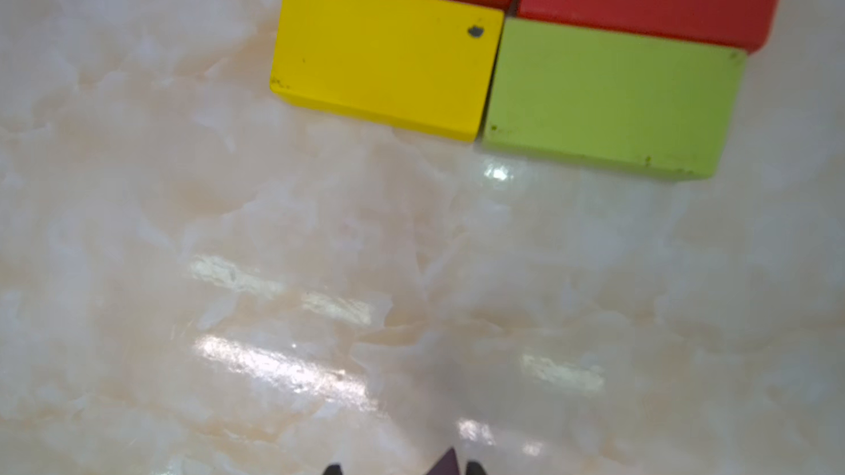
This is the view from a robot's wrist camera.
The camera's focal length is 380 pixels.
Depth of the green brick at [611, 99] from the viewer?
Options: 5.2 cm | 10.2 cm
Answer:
10.2 cm
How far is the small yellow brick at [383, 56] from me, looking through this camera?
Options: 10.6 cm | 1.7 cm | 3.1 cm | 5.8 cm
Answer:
10.6 cm
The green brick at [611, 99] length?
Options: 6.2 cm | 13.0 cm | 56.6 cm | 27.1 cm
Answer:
6.2 cm
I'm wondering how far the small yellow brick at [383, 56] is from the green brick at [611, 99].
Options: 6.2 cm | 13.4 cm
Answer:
6.2 cm
